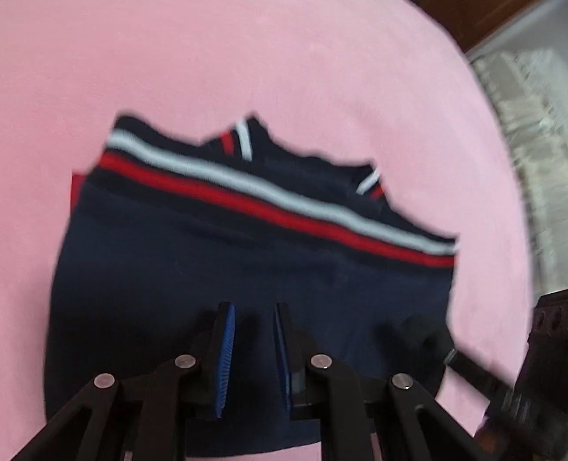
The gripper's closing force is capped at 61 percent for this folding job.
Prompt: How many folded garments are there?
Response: one

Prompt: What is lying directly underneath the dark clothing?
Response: a pink surface

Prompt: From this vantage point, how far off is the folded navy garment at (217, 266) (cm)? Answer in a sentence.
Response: It's roughly 16.2 centimeters from the lens.

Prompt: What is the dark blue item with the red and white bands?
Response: a folded garment

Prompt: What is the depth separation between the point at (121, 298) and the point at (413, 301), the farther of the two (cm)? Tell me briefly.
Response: Roughly 8.0 centimeters.

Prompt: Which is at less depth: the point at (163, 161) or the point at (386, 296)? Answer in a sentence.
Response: The closer one is the point at (163, 161).

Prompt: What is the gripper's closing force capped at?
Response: 61 percent

